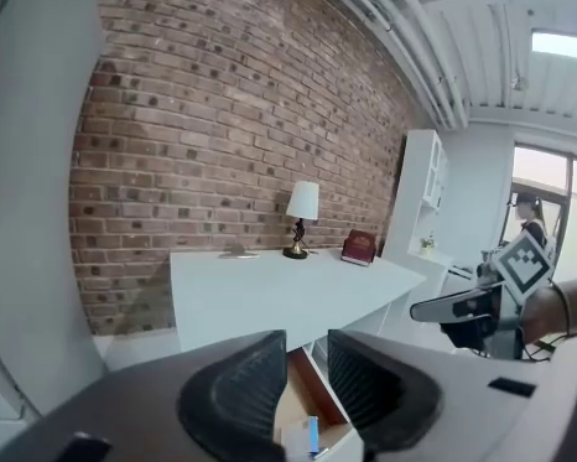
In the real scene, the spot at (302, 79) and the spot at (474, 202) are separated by 2518 millimeters, point to point.
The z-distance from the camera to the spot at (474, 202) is 1728 millimeters.
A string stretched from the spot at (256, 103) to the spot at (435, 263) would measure 1685 millimeters.
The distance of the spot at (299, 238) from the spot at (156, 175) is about 684 millimeters.
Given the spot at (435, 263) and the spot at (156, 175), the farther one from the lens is the spot at (435, 263).
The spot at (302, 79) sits 828 millimeters from the camera.
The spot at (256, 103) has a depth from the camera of 747 millimeters.
